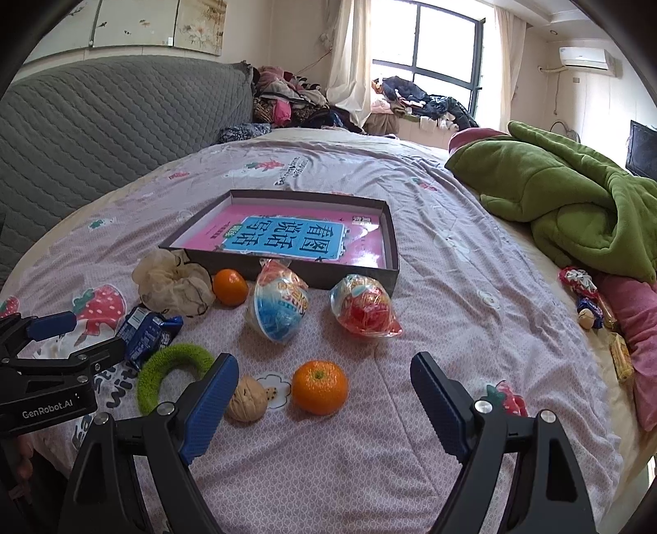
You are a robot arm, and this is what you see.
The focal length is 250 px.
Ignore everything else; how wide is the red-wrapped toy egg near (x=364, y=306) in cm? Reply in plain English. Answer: To grasp the red-wrapped toy egg near (x=364, y=306), the gripper must open about 4.7cm.
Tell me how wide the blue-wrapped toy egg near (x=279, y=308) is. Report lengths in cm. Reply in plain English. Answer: For the blue-wrapped toy egg near (x=279, y=308), the width is 4.4cm.
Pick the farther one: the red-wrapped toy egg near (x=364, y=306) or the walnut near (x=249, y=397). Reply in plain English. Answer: Depth comparison of the red-wrapped toy egg near (x=364, y=306) and the walnut near (x=249, y=397): the farther is the red-wrapped toy egg.
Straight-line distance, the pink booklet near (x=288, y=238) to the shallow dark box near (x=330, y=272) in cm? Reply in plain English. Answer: A string stretched from the pink booklet near (x=288, y=238) to the shallow dark box near (x=330, y=272) would measure 12.2cm.
